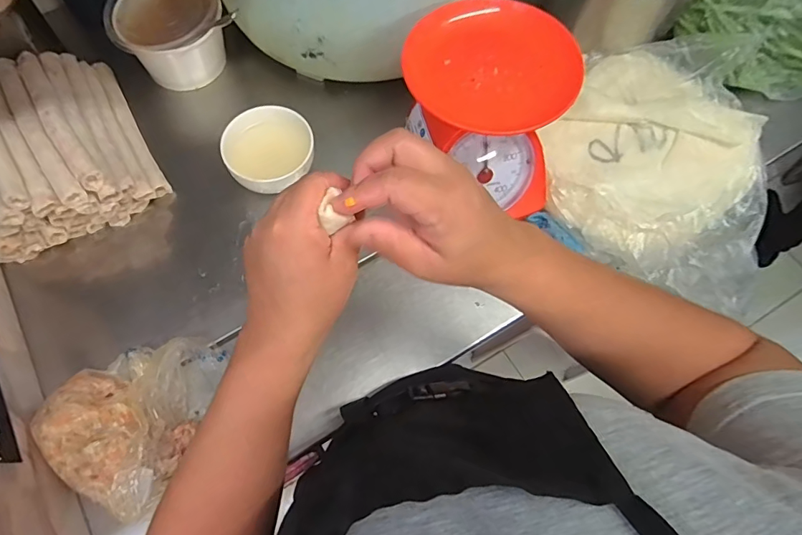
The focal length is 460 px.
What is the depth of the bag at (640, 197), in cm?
54.9
